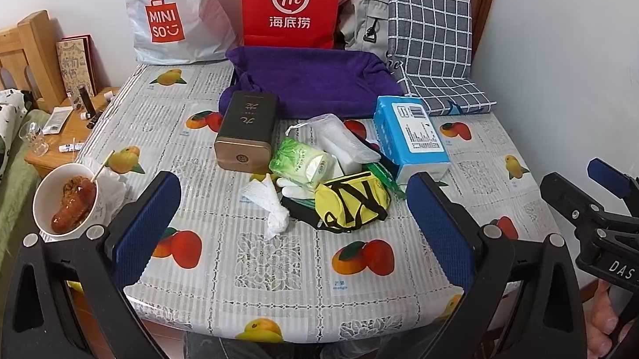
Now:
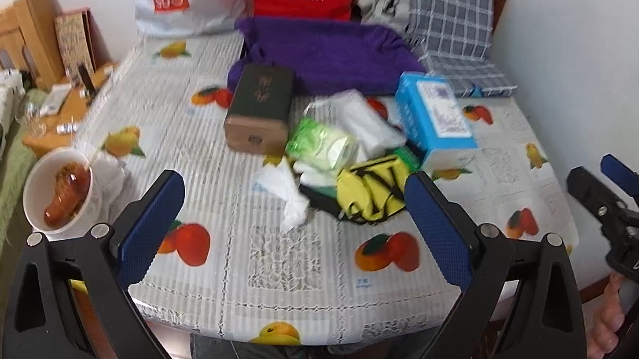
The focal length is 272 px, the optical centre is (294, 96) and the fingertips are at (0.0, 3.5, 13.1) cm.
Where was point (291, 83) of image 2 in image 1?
[274, 108]
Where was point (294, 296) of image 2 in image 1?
[276, 295]
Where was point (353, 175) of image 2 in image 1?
[329, 188]
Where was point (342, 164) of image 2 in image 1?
[318, 179]
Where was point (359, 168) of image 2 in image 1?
[335, 182]
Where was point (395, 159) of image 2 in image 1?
[369, 174]
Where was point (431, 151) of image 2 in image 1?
[403, 166]
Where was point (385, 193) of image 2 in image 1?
[357, 204]
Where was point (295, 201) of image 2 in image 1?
[277, 212]
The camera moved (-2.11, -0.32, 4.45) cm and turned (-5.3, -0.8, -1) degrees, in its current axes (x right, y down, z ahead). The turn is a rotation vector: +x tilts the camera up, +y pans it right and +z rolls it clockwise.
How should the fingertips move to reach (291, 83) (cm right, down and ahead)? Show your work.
In image 1: (274, 108)
Lens distortion: small
Corrected for the turn = (274, 108) rotated by (5.3, 0.8, 1) degrees = (278, 83)
Shift in x = 278 − 291 = -13 px
Pixels from centre = 278 − 294 = -16 px
Depth = (focal length × move right − pixels from centre × move ahead) ÷ shift = (272 × (-2.11) − (-16) × 4.45) ÷ (-13) = (-573.92 − (-71.2)) ÷ (-13) = -502.72 ÷ (-13) = 38.7 cm
Right of the camera = (x − centre x) × depth ÷ focal length = (291 − 294) × 38.7 ÷ 272 = -0.4 cm
Down from the camera = (y − centre y) × depth ÷ focal length = (83 − 96) × 38.7 ÷ 272 = -1.8 cm
Offset = (right, down, depth) − fingertips = (-0.4, -1.8, 38.7) − (0.0, 3.5, 13.1) = (-0.4, -5.3, 25.6) cm
Between the fingers? no
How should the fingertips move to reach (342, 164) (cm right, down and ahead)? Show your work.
In image 1: (318, 179)
Lens distortion: small
Corrected for the turn = (318, 179) rotated by (5.3, 0.8, 1) degrees = (320, 153)
Shift in x = 320 − 342 = -22 px
Pixels from centre = 320 − 294 = 26 px
Depth = (focal length × move right − pixels from centre × move ahead) ÷ shift = (272 × (-2.11) − 26 × 4.45) ÷ (-22) = (-573.92 − 115.7) ÷ (-22) = -689.62 ÷ (-22) = 31.3 cm
Right of the camera ≈ 5.7 cm
Down from the camera ≈ 8.1 cm
Offset = (right, down, depth) − fingertips = (5.7, 8.1, 31.3) − (0.0, 3.5, 13.1) = (5.7, 4.6, 18.2) cm
Between the fingers? no
